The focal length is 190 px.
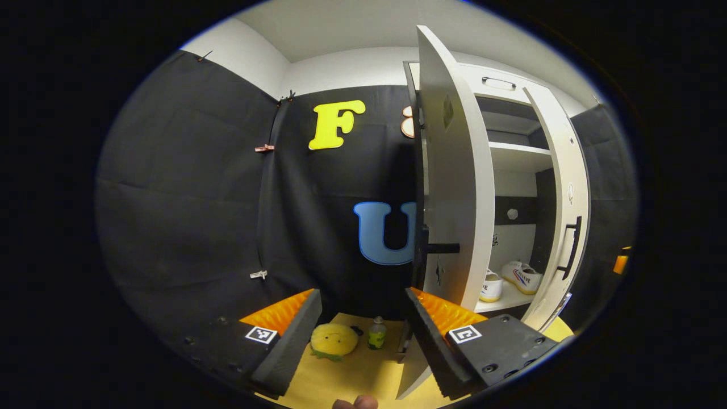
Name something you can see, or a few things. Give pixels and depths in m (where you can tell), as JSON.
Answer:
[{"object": "yellow plush toy", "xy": [334, 341], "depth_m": 0.500}, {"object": "wooden floor", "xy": [363, 375]}, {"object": "small bottle", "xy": [375, 334], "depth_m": 0.532}]

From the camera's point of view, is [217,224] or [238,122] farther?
[238,122]

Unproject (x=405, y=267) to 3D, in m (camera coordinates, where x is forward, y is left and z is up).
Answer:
(0.802, -0.199, -0.329)

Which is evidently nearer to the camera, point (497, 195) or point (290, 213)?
point (497, 195)

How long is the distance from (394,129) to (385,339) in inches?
43.99

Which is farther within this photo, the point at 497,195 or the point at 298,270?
the point at 298,270

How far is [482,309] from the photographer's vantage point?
310 mm

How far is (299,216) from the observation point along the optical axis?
836 millimetres

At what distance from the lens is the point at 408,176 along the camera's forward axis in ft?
2.634

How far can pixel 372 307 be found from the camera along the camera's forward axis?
2.686 ft

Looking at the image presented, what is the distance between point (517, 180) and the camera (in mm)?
509

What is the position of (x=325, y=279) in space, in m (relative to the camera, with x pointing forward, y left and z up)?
(0.854, 0.197, -0.423)

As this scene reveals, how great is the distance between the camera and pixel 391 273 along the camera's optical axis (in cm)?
81.3

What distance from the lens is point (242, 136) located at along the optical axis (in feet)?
2.189

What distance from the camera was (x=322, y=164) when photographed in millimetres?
863

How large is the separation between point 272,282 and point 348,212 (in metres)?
0.584

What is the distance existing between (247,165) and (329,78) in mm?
835

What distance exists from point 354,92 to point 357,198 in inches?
27.64
